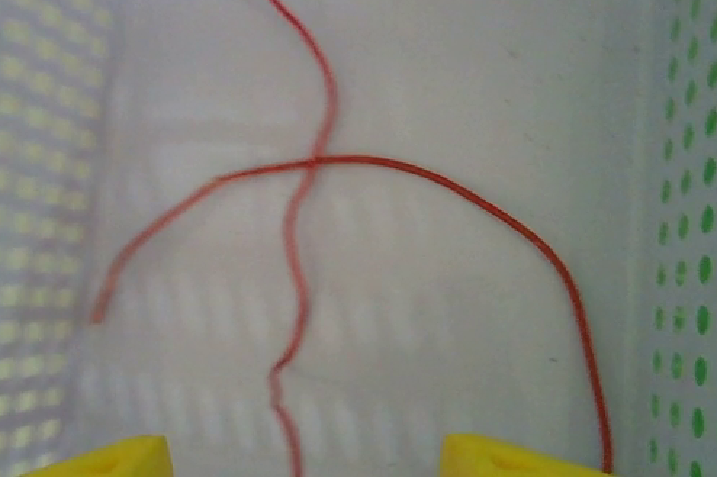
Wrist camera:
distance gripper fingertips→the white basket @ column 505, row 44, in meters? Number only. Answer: 0.204
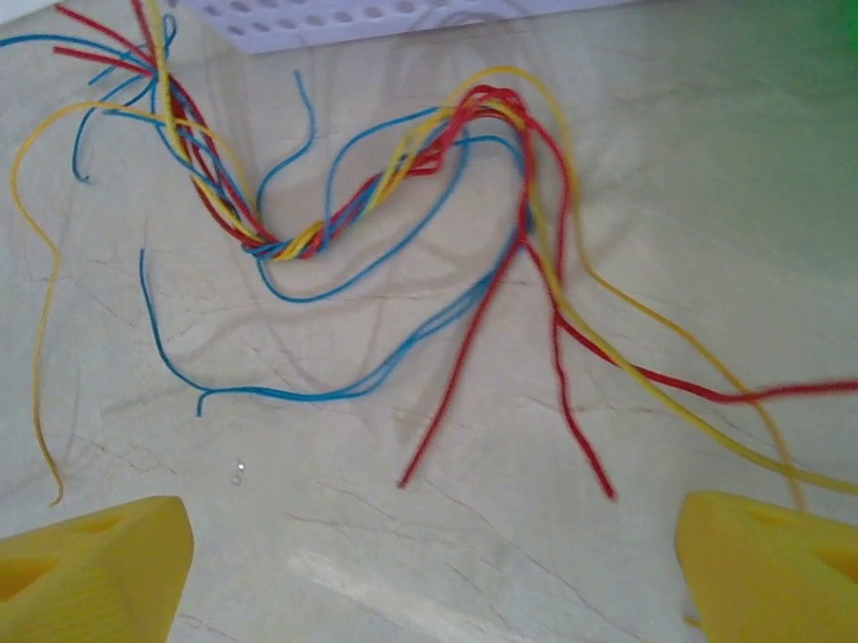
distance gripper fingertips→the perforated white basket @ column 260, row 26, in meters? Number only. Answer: 0.245
